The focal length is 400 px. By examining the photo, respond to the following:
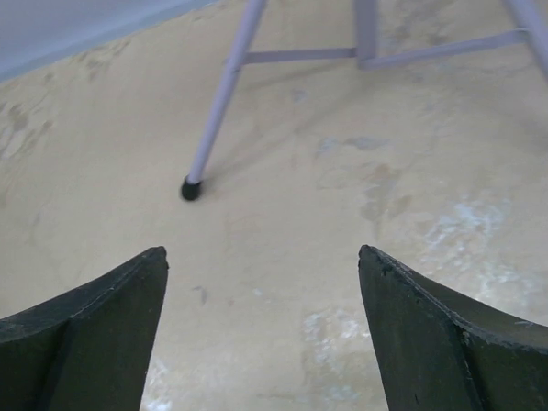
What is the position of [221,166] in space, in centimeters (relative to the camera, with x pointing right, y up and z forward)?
(-5.6, 4.2, 42.6)

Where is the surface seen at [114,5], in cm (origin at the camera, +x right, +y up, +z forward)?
(-21.2, 26.4, 51.9)

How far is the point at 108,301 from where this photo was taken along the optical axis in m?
0.090

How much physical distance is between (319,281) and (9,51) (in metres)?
0.537

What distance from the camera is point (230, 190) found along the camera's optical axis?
0.414 meters

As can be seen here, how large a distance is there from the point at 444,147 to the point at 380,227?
9.9 centimetres

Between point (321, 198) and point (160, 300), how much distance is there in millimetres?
267

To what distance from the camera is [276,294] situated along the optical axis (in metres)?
0.367

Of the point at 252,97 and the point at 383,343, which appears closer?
the point at 383,343

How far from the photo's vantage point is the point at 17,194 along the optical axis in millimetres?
479

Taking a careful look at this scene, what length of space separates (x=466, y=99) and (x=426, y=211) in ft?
0.401

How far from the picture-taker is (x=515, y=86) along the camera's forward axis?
0.383m

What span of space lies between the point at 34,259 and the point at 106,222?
95 mm

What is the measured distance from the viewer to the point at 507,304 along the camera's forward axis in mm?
323

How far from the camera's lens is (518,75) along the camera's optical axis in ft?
1.267

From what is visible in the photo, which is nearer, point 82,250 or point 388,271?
point 388,271

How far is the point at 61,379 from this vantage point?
0.223ft

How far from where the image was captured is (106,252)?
42.3 centimetres

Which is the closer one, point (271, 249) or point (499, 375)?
point (499, 375)

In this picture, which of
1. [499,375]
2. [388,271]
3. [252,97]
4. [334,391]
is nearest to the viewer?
[499,375]

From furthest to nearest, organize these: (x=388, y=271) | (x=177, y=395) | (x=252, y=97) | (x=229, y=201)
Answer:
(x=252, y=97), (x=229, y=201), (x=177, y=395), (x=388, y=271)

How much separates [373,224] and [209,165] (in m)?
0.182

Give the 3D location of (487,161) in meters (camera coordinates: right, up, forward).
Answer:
(0.194, 0.040, 0.365)
